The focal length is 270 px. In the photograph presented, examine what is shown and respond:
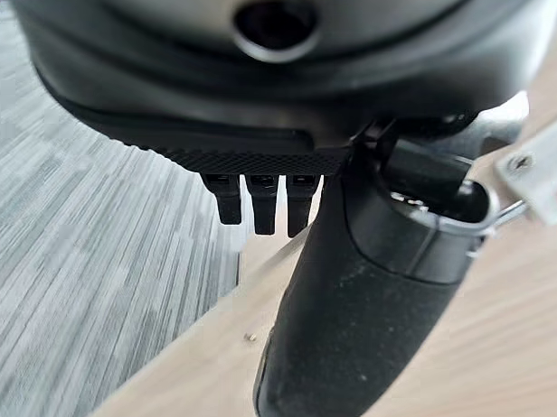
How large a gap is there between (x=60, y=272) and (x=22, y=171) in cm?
32.3

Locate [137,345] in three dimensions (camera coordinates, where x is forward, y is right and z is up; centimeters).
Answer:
(67.2, -34.4, -33.7)

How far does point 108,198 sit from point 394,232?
1.013 metres

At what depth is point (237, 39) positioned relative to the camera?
5.0 cm

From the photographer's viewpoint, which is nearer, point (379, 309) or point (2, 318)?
point (379, 309)

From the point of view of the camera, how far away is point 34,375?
513 millimetres

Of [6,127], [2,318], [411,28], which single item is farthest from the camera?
[6,127]

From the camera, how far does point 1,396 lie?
0.461m

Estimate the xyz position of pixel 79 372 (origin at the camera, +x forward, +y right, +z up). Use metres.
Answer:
(0.562, -0.409, -0.337)

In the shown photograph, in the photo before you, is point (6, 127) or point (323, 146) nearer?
point (323, 146)

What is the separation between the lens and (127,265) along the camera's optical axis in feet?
2.611

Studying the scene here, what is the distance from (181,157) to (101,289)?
2.559ft

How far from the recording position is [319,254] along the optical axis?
0.090 meters

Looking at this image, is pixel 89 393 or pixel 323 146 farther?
pixel 89 393

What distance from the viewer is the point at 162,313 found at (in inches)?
30.34

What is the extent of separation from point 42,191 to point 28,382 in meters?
0.487

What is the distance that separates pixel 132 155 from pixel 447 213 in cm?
123.3

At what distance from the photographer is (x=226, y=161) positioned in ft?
0.278

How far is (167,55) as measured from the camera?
5.3 centimetres

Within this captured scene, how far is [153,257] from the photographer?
34.47 inches

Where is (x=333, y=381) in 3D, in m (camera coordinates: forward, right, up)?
(0.092, 0.019, -0.060)

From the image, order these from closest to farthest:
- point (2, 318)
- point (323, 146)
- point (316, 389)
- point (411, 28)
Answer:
1. point (411, 28)
2. point (323, 146)
3. point (316, 389)
4. point (2, 318)
